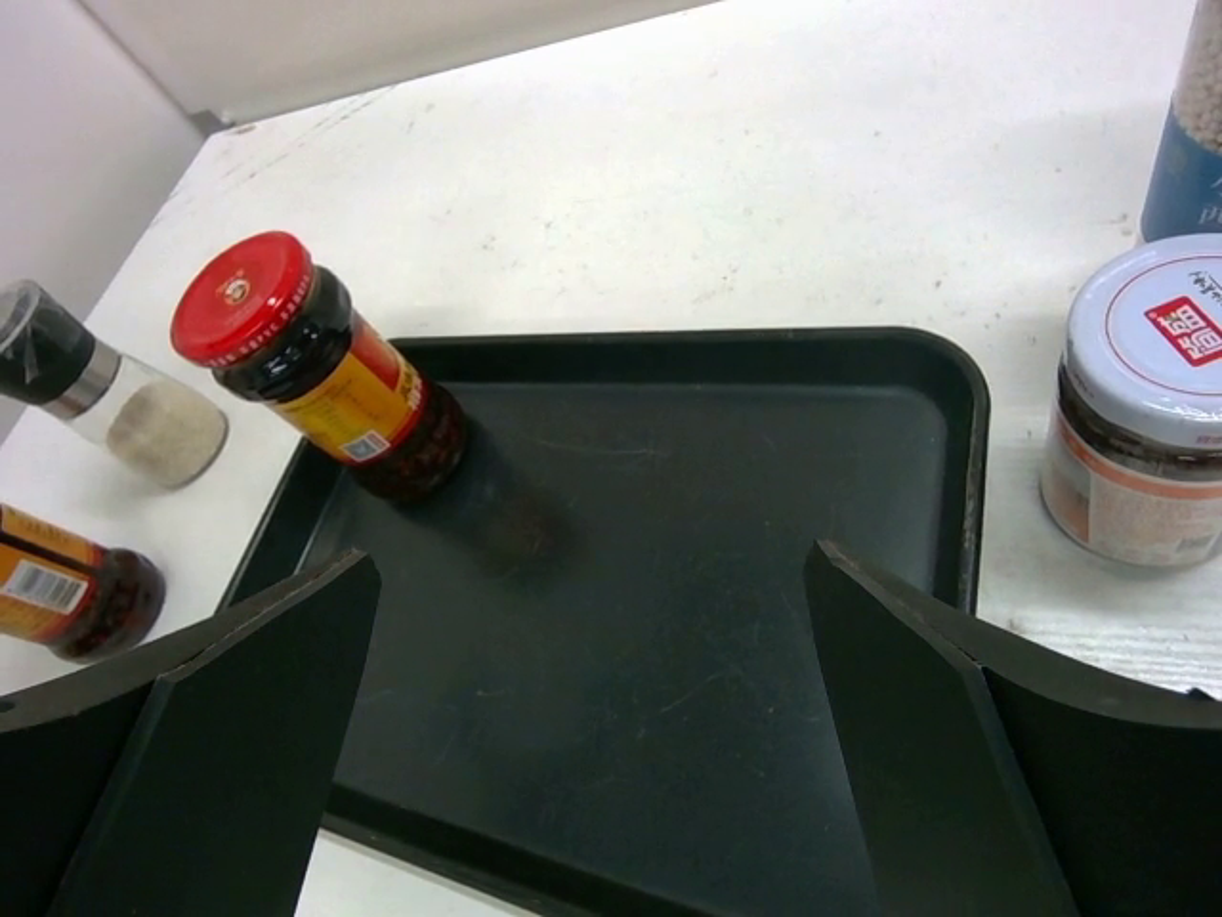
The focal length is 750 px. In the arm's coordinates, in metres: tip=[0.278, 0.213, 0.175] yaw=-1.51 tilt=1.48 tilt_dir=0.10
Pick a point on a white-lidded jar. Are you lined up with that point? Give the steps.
White-lidded jar: at (1131, 478)
Going straight down, the gripper lands at: (771, 742)
Offset right in the image ≈ 0.122 m
Offset up in the image ≈ 0.045 m
Image right, in the arm's axes = (cos(yaw), sin(yaw)) = (cos(-1.51), sin(-1.51)) = (0.061, -0.998)
Image up, in the arm's axes = (-sin(yaw), cos(yaw)) = (0.998, 0.061)
Move = offset right * image right + offset up * image up = 0.122 * (0.061, -0.998) + 0.045 * (0.998, 0.061) = (0.052, -0.119) m
Goal = tip + move = (0.278, 0.213) + (0.052, -0.119) = (0.330, 0.094) m
Length of the move = sqrt(0.052^2 + (-0.119)^2) = 0.130 m
Lined up (within 0.02 m)? 0.130 >= 0.02, so no
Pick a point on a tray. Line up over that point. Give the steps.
Tray: at (592, 730)
Going straight down, the gripper lands at: (771, 742)
Offset right in the image ≈ -0.069 m
Offset up in the image ≈ 0.011 m
Image right, in the arm's axes = (cos(yaw), sin(yaw)) = (cos(-1.51), sin(-1.51)) = (0.061, -0.998)
Image up, in the arm's axes = (-sin(yaw), cos(yaw)) = (0.998, 0.061)
Move = offset right * image right + offset up * image up = -0.069 * (0.061, -0.998) + 0.011 * (0.998, 0.061) = (0.007, 0.070) m
Goal = tip + move = (0.278, 0.213) + (0.007, 0.070) = (0.285, 0.283) m
Length of the move = sqrt(0.007^2 + 0.070^2) = 0.070 m
Lined up before moving (within 0.02 m)? 0.070 >= 0.02, so no
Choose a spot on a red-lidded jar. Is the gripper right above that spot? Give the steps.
Red-lidded jar: at (264, 316)
Going straight down, the gripper lands at: (771, 742)
Offset right in the image ≈ -0.146 m
Offset up in the image ≈ 0.140 m
Image right, in the arm's axes = (cos(yaw), sin(yaw)) = (cos(-1.51), sin(-1.51)) = (0.061, -0.998)
Image up, in the arm's axes = (-sin(yaw), cos(yaw)) = (0.998, 0.061)
Move = offset right * image right + offset up * image up = -0.146 * (0.061, -0.998) + 0.140 * (0.998, 0.061) = (0.131, 0.154) m
Goal = tip + move = (0.278, 0.213) + (0.131, 0.154) = (0.409, 0.367) m
Length of the move = sqrt(0.131^2 + 0.154^2) = 0.202 m
Lined up (within 0.02 m)? 0.202 >= 0.02, so no
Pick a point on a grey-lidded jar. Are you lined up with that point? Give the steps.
Grey-lidded jar: at (125, 405)
Going straight down, the gripper lands at: (771, 742)
Offset right in the image ≈ -0.335 m
Offset up in the image ≈ 0.205 m
Image right, in the arm's axes = (cos(yaw), sin(yaw)) = (cos(-1.51), sin(-1.51)) = (0.061, -0.998)
Image up, in the arm's axes = (-sin(yaw), cos(yaw)) = (0.998, 0.061)
Move = offset right * image right + offset up * image up = -0.335 * (0.061, -0.998) + 0.205 * (0.998, 0.061) = (0.184, 0.347) m
Goal = tip + move = (0.278, 0.213) + (0.184, 0.347) = (0.462, 0.560) m
Length of the move = sqrt(0.184^2 + 0.347^2) = 0.393 m
Lined up (within 0.02 m)? 0.393 >= 0.02, so no
